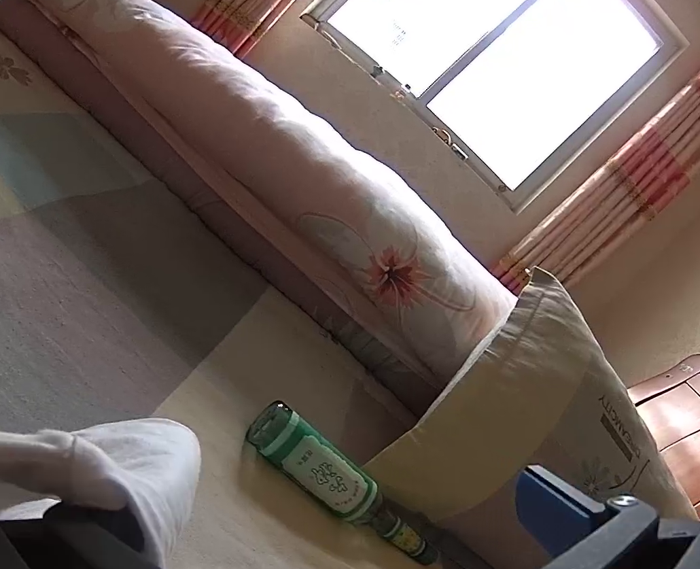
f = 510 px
Input: How far into the scene is the spot at pixel [40, 79], counting from the camera?
[A] 341 mm
[B] 177 mm
[C] 657 mm
[D] 1263 mm
Output: C
Input: Guess how far the spot at pixel [692, 207] is from the lens.
[A] 1462 mm
[B] 975 mm
[C] 2193 mm
Output: C
Input: What's the range from the camera to the spot at pixel [99, 197]?
[A] 311 mm
[B] 981 mm
[C] 552 mm
Output: C
